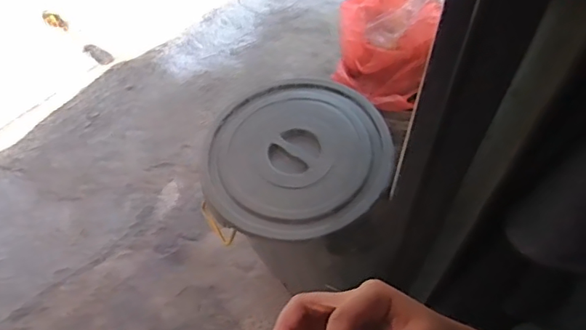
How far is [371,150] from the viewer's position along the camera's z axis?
1.084 meters

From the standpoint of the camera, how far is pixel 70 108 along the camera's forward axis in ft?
6.037

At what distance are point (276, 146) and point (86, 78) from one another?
110.5 centimetres

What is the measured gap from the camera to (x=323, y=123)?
1126 mm

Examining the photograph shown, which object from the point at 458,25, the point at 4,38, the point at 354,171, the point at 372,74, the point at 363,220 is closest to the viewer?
the point at 458,25

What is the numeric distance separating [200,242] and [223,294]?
16.7 centimetres

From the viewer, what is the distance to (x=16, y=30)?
204.8 centimetres

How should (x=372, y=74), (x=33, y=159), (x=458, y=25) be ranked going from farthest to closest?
(x=33, y=159), (x=372, y=74), (x=458, y=25)

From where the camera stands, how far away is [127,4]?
6.789 ft

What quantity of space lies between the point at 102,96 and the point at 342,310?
5.564 ft

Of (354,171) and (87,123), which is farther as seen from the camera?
(87,123)

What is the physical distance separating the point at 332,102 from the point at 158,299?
2.251 ft

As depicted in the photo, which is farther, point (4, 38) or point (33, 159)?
point (4, 38)

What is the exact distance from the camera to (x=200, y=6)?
6.887 feet

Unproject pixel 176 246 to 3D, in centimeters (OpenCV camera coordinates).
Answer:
(-33.2, 23.0, 151.7)

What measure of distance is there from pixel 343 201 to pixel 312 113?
0.211 metres

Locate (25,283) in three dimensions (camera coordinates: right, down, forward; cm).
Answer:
(-74.9, 33.2, 149.2)

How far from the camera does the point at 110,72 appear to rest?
1.921 metres

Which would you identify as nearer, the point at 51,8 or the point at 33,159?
the point at 33,159

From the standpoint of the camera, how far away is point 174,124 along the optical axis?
176.2 cm

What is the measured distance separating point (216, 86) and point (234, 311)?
2.542ft

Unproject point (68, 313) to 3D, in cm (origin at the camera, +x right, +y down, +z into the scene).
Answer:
(-59.3, 39.3, 141.1)

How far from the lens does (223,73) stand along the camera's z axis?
1.828m
